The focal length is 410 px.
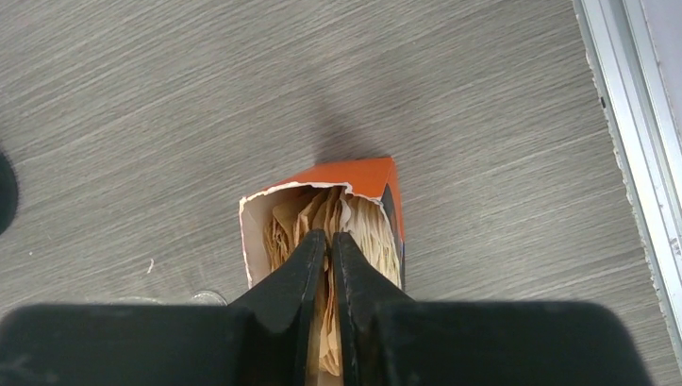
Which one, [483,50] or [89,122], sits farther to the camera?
[89,122]

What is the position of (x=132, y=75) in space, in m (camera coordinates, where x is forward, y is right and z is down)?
(0.282, -0.146, -0.082)

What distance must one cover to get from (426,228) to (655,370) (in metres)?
0.180

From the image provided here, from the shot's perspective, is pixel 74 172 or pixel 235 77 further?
pixel 74 172

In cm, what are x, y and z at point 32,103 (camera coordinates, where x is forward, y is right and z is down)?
(29.4, -22.7, -6.6)

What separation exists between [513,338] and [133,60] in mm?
312

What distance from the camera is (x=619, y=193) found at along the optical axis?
259 mm

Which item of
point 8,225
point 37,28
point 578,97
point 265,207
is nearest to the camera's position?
point 265,207

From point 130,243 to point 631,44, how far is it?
0.368 metres

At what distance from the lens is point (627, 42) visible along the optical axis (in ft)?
0.836

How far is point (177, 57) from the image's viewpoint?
0.276 metres

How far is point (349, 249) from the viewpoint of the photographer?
0.120 meters

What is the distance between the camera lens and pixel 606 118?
252 millimetres

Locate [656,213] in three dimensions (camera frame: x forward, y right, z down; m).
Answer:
(0.263, 0.203, 0.013)

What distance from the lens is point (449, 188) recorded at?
27.0 cm

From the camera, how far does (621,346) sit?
3.2 cm

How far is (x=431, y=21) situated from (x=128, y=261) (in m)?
0.275

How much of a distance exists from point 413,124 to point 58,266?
0.957ft

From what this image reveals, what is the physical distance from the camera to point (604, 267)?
26.7cm

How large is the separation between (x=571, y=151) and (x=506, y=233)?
2.57 inches

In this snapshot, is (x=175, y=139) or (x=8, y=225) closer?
(x=175, y=139)

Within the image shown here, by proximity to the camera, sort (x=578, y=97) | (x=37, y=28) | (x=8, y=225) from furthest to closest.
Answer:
(x=8, y=225) > (x=37, y=28) > (x=578, y=97)

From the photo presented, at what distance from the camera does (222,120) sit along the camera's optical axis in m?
0.280
